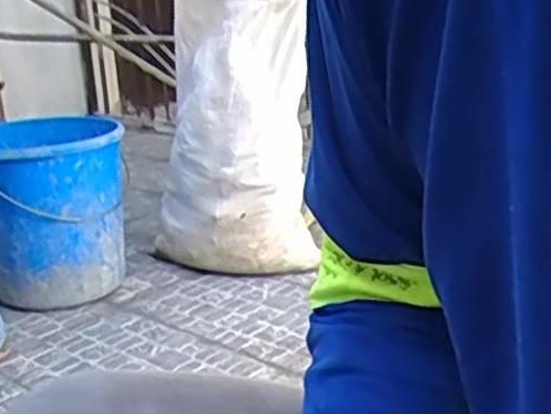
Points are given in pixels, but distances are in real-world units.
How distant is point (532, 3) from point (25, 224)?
150.2 cm

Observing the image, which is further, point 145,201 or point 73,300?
point 145,201

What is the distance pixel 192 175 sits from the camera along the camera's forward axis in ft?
5.671

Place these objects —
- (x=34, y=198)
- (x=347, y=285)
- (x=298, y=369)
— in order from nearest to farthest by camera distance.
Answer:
(x=347, y=285)
(x=298, y=369)
(x=34, y=198)

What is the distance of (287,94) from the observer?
1.699 m

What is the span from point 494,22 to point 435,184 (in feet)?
0.192

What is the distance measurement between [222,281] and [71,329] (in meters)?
0.353

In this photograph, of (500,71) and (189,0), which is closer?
(500,71)

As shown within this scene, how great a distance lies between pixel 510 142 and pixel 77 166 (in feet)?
4.645

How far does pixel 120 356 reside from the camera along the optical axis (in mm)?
1444

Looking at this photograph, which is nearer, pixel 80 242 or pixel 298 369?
pixel 298 369

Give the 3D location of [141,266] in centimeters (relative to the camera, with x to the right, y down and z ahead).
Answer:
(-31.6, 14.2, 187.9)

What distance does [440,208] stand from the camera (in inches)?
9.57

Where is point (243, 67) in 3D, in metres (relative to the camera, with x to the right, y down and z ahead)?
(-0.065, -0.286, 1.644)

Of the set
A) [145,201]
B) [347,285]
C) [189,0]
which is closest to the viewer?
[347,285]

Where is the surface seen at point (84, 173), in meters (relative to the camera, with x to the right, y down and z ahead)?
(-0.374, -0.064, 1.567)

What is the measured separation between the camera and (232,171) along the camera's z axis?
5.519 ft

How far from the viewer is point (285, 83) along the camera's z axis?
65.15 inches

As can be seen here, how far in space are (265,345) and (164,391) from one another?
108.4cm

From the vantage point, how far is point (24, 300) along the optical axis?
5.286ft

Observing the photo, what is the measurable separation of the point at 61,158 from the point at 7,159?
100 millimetres

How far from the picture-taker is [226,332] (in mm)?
1517

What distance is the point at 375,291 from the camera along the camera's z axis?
1.233 feet
